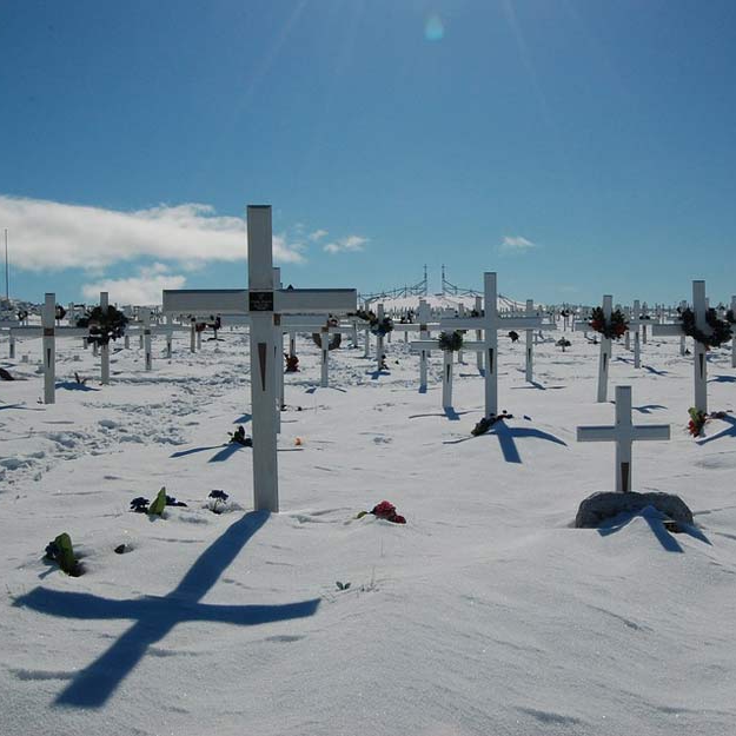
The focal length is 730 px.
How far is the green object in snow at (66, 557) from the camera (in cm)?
504.3
